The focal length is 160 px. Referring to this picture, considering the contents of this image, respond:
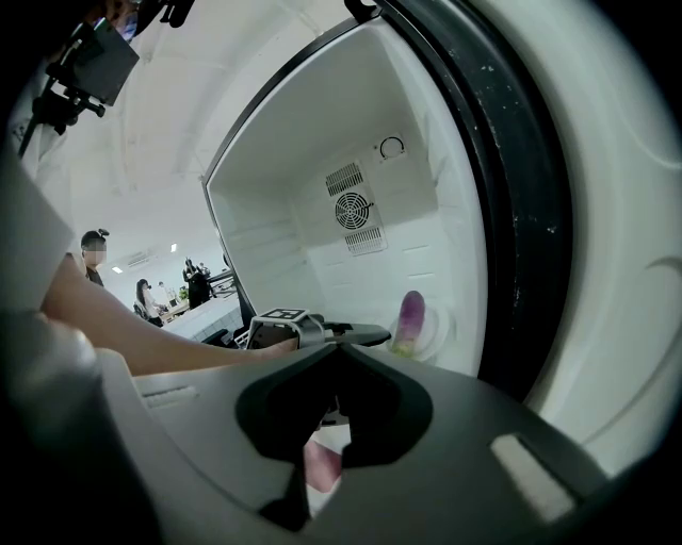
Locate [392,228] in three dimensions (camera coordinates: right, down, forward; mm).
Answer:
(110, -89, 336)

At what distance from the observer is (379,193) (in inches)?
12.51

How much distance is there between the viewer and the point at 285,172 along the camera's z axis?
32.5cm

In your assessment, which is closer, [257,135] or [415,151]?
[257,135]

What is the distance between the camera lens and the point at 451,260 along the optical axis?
0.29m

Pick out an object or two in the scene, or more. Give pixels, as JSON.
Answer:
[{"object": "eggplant", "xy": [410, 316]}]

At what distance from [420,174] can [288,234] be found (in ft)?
1.14

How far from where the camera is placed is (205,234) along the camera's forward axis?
365.9 cm

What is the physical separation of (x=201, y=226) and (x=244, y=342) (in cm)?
472.6

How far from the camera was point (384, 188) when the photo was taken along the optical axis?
1.018 ft

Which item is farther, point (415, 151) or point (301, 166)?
point (301, 166)

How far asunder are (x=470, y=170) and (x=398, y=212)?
0.821 feet

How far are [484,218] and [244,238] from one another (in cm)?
39.1

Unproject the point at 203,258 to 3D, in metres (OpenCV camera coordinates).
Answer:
(-4.033, -0.318, 3.830)

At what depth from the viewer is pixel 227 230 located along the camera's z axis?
0.29 meters

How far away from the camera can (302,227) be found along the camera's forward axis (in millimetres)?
446

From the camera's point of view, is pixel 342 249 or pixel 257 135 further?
pixel 342 249

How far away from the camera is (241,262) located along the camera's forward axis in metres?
0.31
